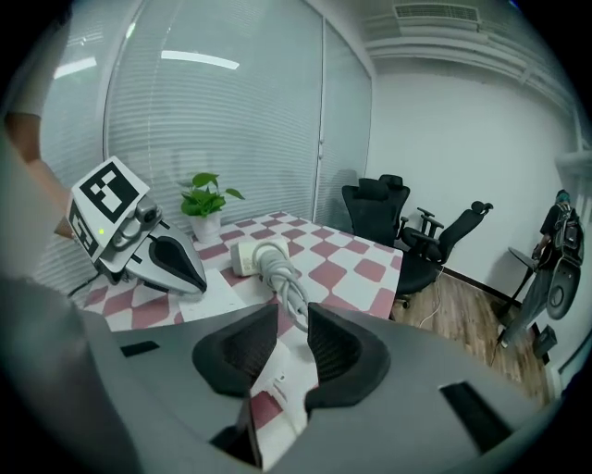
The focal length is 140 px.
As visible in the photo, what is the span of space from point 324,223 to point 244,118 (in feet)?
3.331

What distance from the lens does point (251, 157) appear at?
59.5 cm

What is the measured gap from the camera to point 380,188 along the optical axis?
3.684 feet

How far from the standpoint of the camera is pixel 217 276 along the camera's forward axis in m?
0.245

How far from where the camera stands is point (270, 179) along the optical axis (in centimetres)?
71.7

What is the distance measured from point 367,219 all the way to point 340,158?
601mm

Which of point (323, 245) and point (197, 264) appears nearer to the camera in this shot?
point (197, 264)

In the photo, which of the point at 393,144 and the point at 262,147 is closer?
the point at 262,147

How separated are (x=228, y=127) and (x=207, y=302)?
0.636 m

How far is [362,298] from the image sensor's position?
247 millimetres

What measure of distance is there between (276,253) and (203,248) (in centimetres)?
27.5

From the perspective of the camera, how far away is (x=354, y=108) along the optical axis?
1.082 metres

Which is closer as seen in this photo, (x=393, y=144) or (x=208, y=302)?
(x=208, y=302)

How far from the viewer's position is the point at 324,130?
87.7cm

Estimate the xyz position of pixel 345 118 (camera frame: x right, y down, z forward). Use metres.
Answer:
(0.443, -1.053, 1.018)

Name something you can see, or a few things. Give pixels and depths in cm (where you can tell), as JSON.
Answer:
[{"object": "potted plant", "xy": [208, 199], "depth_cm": 38.5}, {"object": "cord", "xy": [285, 278]}]

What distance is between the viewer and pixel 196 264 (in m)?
0.173

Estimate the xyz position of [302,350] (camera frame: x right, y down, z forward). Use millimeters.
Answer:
(7, 160, 160)
